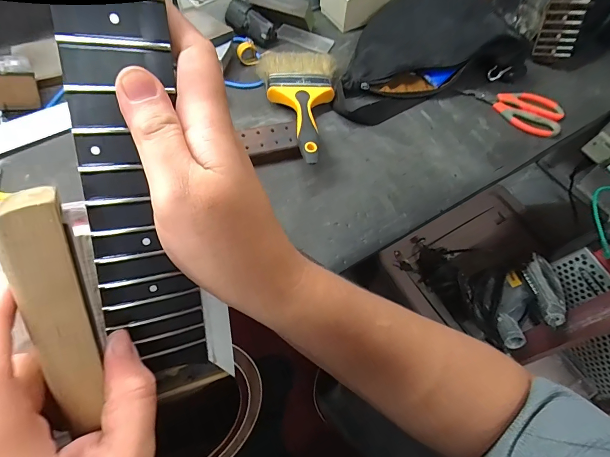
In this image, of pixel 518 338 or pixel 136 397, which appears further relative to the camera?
pixel 518 338

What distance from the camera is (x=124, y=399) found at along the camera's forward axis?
0.179 m

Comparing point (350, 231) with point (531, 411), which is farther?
point (350, 231)

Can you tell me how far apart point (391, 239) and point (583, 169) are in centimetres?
58.8

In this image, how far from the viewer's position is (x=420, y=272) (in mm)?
846

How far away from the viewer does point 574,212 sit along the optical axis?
2.736ft

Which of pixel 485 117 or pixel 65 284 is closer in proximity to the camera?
pixel 65 284

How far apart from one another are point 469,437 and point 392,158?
1.136 feet

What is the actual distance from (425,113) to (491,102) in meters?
0.115

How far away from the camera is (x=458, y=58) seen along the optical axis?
0.558m

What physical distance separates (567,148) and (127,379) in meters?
0.959

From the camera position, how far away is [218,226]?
173 millimetres

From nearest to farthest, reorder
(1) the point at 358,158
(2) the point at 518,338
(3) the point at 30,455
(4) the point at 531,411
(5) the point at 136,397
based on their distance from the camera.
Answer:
(3) the point at 30,455, (5) the point at 136,397, (4) the point at 531,411, (1) the point at 358,158, (2) the point at 518,338

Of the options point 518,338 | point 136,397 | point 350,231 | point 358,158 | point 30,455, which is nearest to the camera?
point 30,455

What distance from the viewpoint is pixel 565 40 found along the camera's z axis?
0.635m

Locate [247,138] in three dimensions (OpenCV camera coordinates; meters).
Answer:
(-0.079, -0.124, 0.477)

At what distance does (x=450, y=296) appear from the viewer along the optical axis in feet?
2.461

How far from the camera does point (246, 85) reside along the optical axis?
54.4 centimetres

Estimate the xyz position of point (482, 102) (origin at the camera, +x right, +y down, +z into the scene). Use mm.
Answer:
(285, -202, 562)

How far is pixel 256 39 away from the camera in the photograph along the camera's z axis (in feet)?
1.957

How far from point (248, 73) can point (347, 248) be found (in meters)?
0.346

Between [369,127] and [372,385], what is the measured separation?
382 mm

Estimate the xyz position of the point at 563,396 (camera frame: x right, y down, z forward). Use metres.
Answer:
(0.199, 0.130, 0.276)
